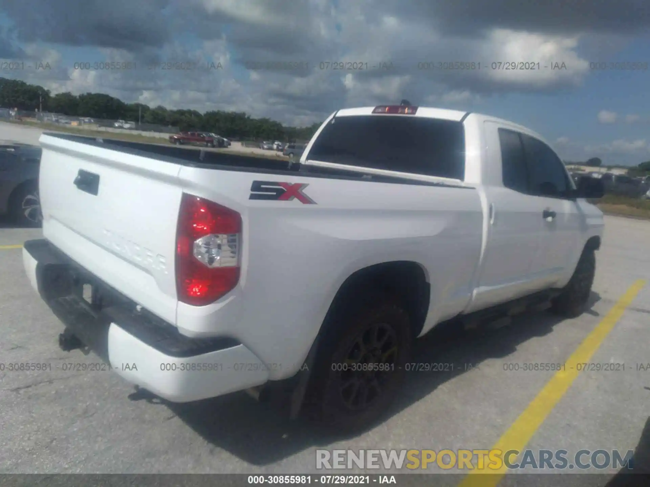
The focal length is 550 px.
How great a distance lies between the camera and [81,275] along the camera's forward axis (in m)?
3.20

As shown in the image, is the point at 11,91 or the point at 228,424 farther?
the point at 11,91

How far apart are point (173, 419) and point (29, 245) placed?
1.58m

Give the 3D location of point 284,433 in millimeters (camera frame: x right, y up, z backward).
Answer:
(-242, -1149, -3322)

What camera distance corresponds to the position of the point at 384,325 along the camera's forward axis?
10.9 feet

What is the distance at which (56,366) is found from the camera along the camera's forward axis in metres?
3.85

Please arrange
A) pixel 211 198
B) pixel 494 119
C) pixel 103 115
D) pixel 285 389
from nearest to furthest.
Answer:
1. pixel 211 198
2. pixel 285 389
3. pixel 494 119
4. pixel 103 115

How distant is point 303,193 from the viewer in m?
2.59

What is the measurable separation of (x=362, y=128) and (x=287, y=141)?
56.0 feet

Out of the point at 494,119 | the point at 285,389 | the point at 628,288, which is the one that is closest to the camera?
the point at 285,389

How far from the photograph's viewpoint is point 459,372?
4.47 m

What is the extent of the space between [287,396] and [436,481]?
974mm

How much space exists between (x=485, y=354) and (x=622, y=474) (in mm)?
2290

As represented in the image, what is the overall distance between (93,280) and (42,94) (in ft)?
278

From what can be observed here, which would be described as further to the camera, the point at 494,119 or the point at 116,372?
the point at 494,119

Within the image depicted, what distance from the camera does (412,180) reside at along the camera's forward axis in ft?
12.7

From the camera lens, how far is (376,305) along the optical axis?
10.4ft

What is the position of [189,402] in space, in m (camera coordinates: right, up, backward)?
(-0.88, -1.03, -3.56)

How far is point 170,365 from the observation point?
234cm

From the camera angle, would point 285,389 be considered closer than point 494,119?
Yes

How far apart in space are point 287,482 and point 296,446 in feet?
0.99

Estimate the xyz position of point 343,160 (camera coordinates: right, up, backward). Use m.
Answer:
(0.17, 0.76, -5.05)

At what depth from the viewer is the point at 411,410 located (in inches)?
148
